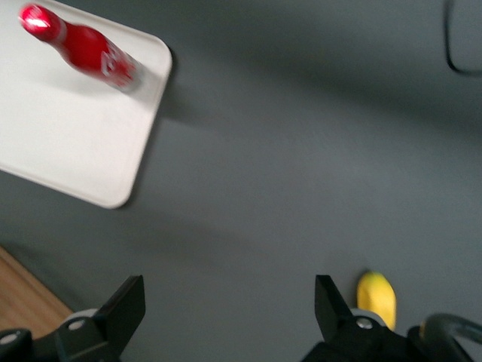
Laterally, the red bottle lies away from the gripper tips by 6.3 inches to the left.
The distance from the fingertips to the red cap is 11.1 inches.
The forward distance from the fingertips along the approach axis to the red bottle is 6.7 inches.
